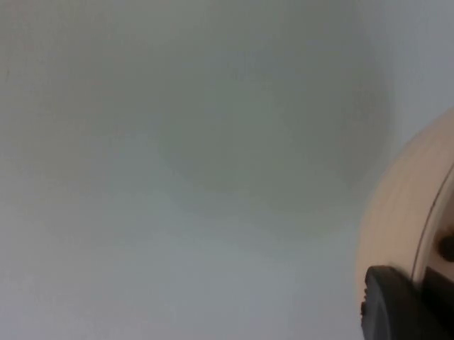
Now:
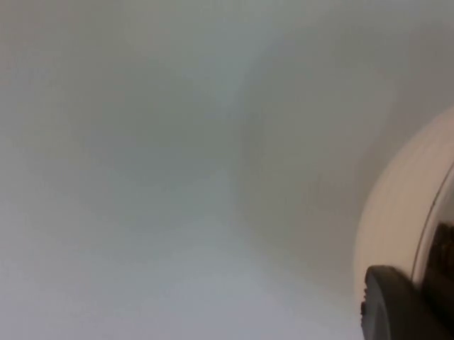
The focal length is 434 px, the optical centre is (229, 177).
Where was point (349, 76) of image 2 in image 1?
[117, 11]
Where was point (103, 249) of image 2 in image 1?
out of view
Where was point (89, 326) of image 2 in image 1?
out of view
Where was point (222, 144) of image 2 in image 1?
[6, 94]
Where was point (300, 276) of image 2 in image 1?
[118, 201]
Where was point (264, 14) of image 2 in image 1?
out of view
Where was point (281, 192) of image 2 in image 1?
[79, 128]
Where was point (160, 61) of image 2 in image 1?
out of view
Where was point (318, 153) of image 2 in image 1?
[105, 87]
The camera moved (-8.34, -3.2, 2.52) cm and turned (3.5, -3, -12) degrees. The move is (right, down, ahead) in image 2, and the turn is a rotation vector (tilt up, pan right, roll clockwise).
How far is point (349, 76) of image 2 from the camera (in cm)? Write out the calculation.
Same point in image 1: (117, 11)
Lens distortion: small
Without the rotation = (117, 11) rotated by (-3.5, 3, 12) degrees = (176, 25)
Parallax in x = 176 - 349 = -173 px
Pixels from centre = 176 - 229 = -53 px
Depth = (focal length * move right - pixels from centre * move ahead) / parallax = (434 * (-8.34) - (-53) * 2.52) / (-173) = (-3619.56 - (-133.56)) / (-173) = -3486 / (-173) = 20.2 cm
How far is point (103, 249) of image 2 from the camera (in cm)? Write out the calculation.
Same point in image 1: out of view, so can't triangulate
Estimated depth ≈ 18.6 cm
